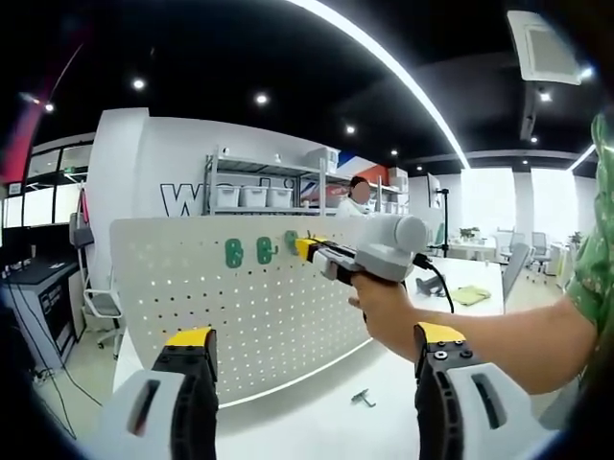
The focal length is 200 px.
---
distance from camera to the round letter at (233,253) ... 0.3 metres
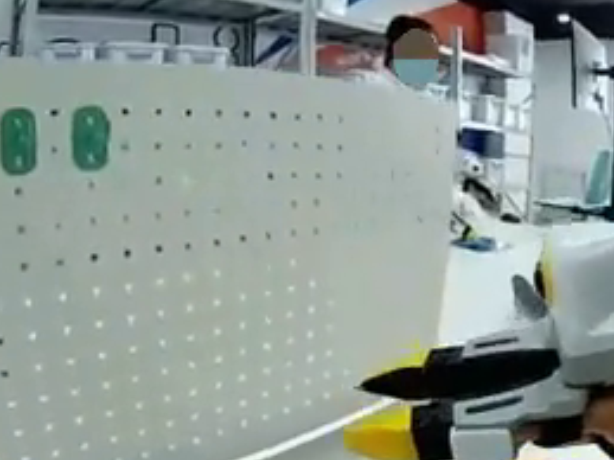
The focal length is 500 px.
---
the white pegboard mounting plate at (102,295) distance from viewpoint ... 0.3 metres
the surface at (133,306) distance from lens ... 0.4 metres
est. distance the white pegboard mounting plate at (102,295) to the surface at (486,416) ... 0.3 metres
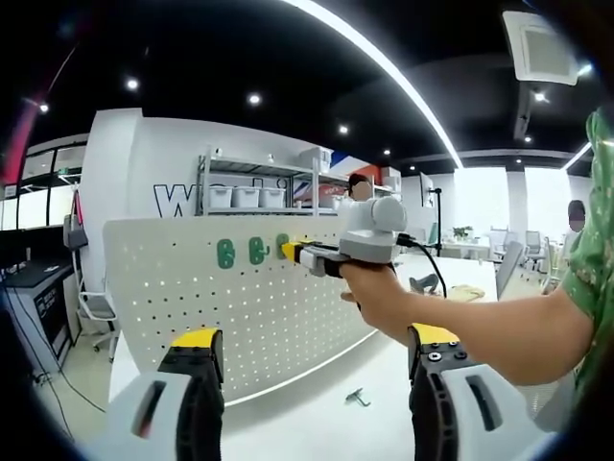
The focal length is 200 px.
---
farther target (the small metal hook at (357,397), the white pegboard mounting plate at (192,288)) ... The small metal hook
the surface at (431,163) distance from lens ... 4.9 metres
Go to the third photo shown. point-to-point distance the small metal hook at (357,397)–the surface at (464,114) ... 4.0 metres
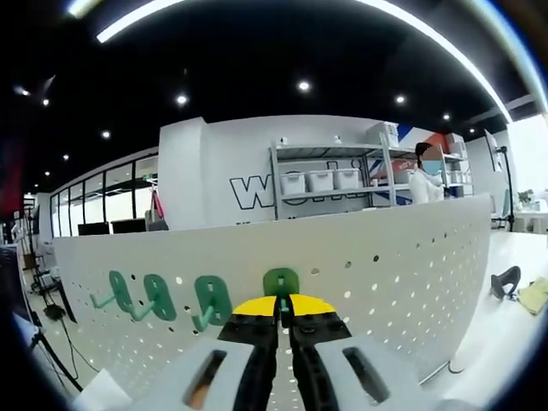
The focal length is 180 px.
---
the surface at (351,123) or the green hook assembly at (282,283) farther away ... The surface at (351,123)
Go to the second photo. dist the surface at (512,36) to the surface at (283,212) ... 5.0 metres
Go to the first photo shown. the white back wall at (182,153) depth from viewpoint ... 2.1 metres
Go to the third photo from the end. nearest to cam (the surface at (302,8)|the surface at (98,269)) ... The surface at (98,269)
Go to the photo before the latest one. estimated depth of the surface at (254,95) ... 2.0 metres
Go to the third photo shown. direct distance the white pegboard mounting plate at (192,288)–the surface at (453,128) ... 4.5 metres
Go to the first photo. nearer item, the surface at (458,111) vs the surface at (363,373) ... The surface at (363,373)
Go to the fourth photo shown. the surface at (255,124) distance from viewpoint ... 2.6 metres
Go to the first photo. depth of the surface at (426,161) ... 4.5 metres
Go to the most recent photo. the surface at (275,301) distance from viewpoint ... 0.1 metres
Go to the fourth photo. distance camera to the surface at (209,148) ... 2.5 metres
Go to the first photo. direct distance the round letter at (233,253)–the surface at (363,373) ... 0.4 metres
